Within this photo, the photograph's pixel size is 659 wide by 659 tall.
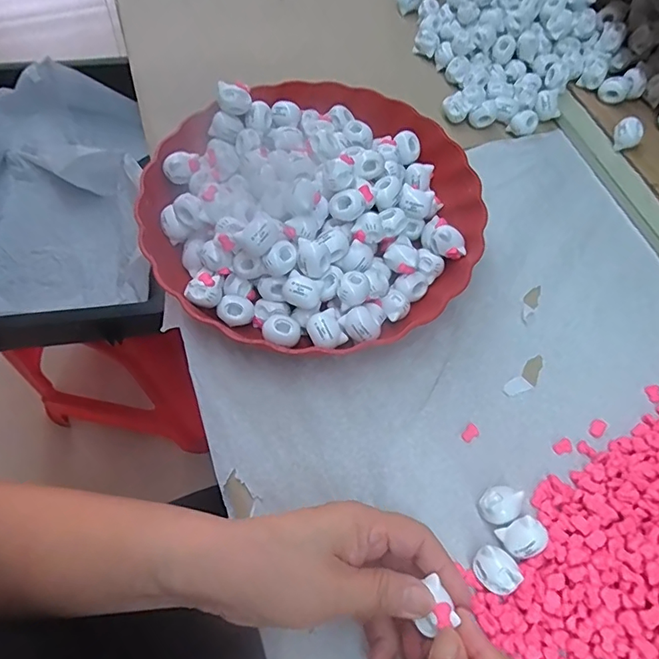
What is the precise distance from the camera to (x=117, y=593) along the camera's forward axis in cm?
24.7

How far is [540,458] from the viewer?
32.4 cm

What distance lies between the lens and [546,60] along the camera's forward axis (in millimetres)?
478

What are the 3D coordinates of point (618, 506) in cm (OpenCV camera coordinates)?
(17.4, 10.7, 29.6)

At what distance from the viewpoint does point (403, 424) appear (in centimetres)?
33.0

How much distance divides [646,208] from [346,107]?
10.56 inches

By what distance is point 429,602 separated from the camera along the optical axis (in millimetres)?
239

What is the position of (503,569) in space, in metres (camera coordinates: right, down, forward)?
(0.097, 0.134, 0.274)

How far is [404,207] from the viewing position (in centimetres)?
37.6

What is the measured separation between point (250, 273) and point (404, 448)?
157mm

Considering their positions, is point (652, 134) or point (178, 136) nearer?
point (178, 136)

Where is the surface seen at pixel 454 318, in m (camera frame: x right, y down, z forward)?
(0.094, -0.008, 0.368)

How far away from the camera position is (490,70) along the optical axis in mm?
483

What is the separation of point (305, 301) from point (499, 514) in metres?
0.175

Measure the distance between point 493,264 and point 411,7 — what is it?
338mm

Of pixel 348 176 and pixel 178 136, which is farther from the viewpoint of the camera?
pixel 178 136

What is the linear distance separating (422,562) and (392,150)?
11.73 inches

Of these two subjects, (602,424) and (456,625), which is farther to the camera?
(602,424)

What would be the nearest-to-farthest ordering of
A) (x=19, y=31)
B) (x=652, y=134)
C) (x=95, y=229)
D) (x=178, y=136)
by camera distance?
(x=178, y=136)
(x=652, y=134)
(x=95, y=229)
(x=19, y=31)

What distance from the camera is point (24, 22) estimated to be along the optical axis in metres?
2.109

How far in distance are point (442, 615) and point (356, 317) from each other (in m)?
0.173

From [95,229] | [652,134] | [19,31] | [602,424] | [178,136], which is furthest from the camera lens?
[19,31]

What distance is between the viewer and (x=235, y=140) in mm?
396
